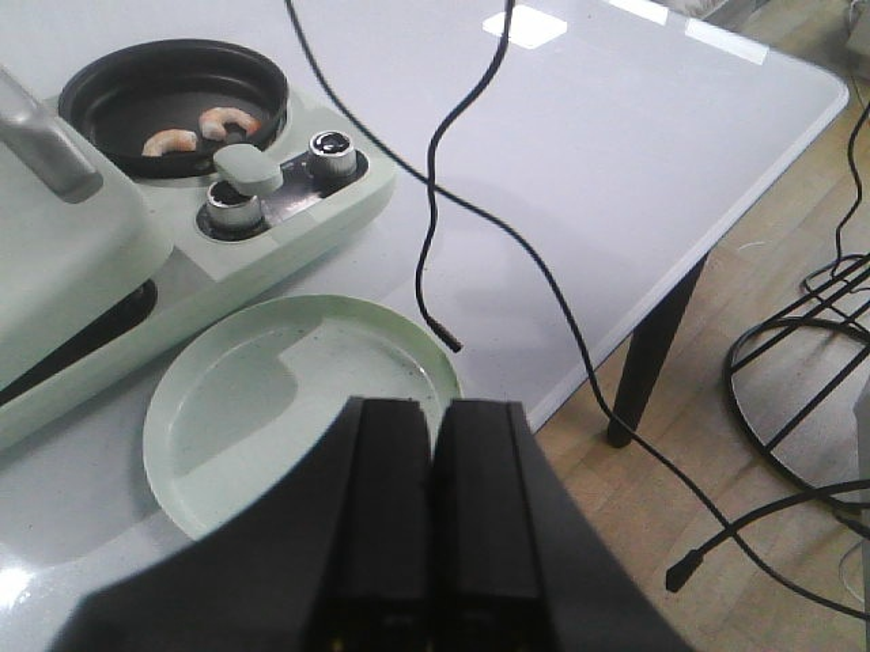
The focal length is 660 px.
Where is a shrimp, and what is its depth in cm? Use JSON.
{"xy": [219, 116], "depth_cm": 51.6}
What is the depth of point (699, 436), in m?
1.327
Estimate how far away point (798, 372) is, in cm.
145.9
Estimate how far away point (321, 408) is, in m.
0.415
